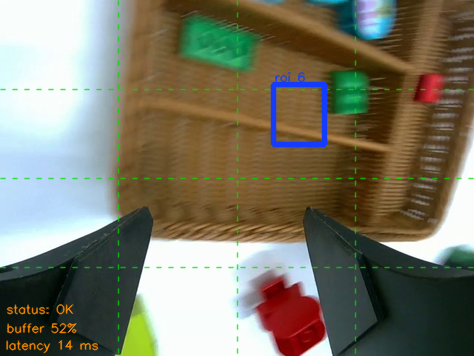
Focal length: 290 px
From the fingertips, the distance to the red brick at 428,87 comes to 31.7 centimetres.
